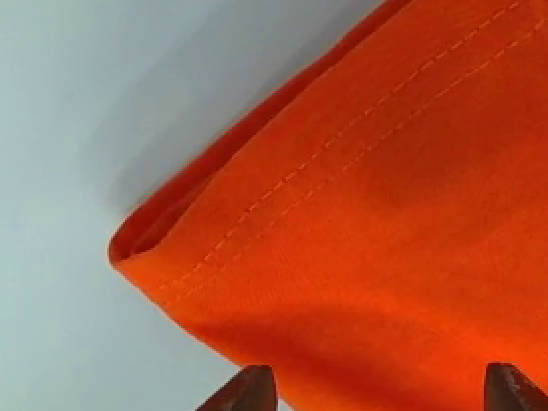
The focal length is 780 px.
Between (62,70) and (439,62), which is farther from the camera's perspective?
(62,70)

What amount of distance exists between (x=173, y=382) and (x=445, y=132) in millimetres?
100

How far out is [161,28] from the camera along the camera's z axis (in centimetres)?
17.8

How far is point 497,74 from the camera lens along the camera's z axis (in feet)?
0.526

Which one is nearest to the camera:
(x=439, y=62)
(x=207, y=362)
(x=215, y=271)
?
(x=439, y=62)

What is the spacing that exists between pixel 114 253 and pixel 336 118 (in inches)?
2.46

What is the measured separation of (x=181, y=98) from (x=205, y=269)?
1.54 inches

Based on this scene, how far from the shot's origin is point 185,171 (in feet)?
0.619

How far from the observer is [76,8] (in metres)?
0.179

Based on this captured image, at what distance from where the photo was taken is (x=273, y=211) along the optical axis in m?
0.175

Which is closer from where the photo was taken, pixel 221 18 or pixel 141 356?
pixel 221 18

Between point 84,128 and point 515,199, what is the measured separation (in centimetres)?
10.1

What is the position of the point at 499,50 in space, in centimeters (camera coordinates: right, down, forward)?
(4.7, -3.2, 15.8)

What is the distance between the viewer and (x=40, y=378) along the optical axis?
8.30 inches

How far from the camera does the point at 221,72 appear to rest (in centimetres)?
18.0

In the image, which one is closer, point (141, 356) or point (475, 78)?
point (475, 78)

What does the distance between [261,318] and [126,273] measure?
3.7 centimetres

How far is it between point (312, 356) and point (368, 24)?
86 millimetres

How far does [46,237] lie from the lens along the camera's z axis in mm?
197

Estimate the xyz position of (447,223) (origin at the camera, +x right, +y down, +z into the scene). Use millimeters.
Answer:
(41, 4, 177)

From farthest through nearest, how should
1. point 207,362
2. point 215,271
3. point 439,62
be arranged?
1. point 207,362
2. point 215,271
3. point 439,62

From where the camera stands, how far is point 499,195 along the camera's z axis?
6.81 inches

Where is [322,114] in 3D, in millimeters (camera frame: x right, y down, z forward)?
(11, -19, 165)
